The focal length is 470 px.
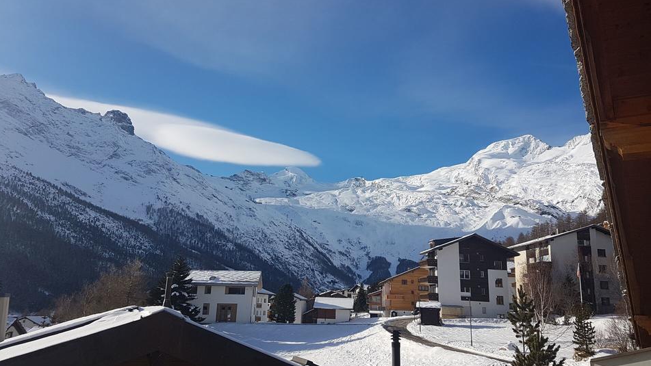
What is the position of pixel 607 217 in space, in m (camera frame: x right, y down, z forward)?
(2.46, 0.31, 4.06)

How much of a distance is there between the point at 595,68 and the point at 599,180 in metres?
1.33

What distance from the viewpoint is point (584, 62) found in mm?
2977

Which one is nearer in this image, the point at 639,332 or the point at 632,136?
the point at 632,136

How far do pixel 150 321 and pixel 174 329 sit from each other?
0.27m

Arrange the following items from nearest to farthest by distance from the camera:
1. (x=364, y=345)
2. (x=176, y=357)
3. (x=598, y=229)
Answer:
(x=176, y=357) → (x=364, y=345) → (x=598, y=229)

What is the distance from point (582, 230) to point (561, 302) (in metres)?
12.0

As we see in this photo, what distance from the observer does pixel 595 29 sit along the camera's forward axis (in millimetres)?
2767

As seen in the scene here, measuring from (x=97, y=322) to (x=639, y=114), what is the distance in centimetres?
605

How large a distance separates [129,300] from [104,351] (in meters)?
46.7

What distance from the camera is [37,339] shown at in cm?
624

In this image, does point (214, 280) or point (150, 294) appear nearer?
point (150, 294)

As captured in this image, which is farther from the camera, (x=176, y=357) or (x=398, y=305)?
(x=398, y=305)

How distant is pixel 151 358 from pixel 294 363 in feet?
5.81

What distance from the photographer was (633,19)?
2.67 meters

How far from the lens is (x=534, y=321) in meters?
18.5

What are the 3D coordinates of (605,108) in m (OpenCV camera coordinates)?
(1.88, -0.50, 3.12)

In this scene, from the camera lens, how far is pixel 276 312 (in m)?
66.8

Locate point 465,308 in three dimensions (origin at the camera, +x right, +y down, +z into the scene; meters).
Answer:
(17.46, 15.67, 58.04)

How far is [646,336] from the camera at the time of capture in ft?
16.1

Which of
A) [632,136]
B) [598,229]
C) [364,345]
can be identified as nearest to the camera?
[632,136]

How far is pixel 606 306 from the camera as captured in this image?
5190 cm

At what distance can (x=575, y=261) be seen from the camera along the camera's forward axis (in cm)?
5525
